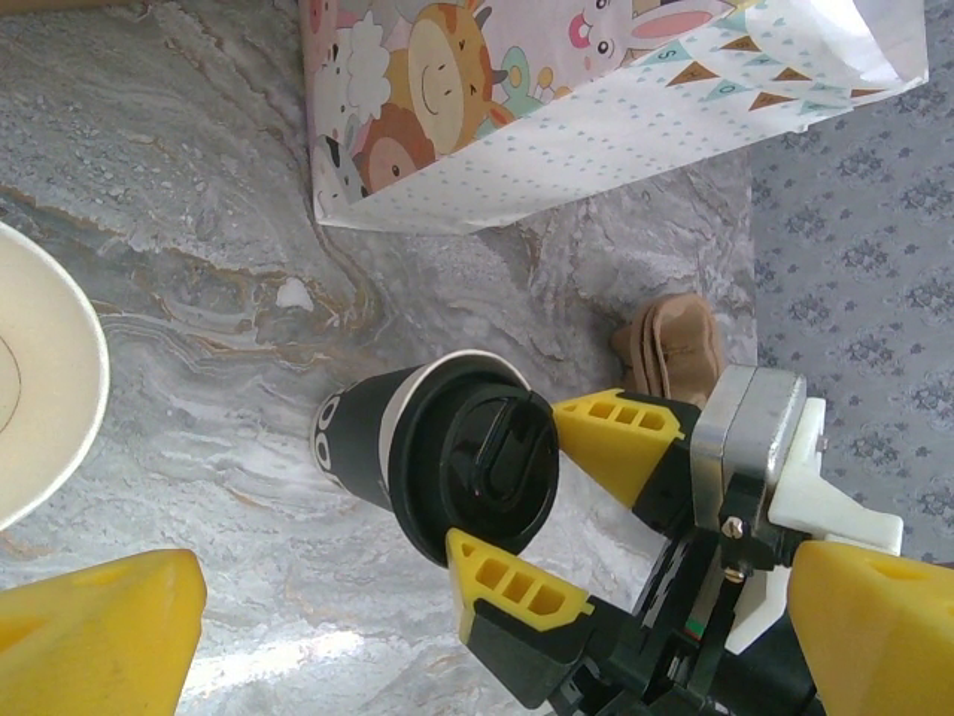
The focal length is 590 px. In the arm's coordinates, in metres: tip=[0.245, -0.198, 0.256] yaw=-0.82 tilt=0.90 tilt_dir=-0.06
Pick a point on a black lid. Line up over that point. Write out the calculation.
Black lid: at (482, 469)
Where the gripper would land: (144, 480)
Offset right in the image ≈ 0.098 m
Offset up in the image ≈ 0.008 m
Image right, in the arm's axes = (cos(yaw), sin(yaw)) = (cos(-0.82), sin(-0.82)) = (0.682, -0.731)
Image up, in the arm's axes = (-sin(yaw), cos(yaw)) = (0.731, 0.682)
Move = offset right × image right + offset up × image up = 0.098 × (0.682, -0.731) + 0.008 × (0.731, 0.682) = (0.073, -0.066) m
New position = tip + move = (0.245, -0.198) + (0.073, -0.066) = (0.318, -0.264) m
Length of the move = √(0.073² + (-0.066)²) = 0.098 m
Lined up before moving (within 0.02 m)? 0.098 ≥ 0.02, so no
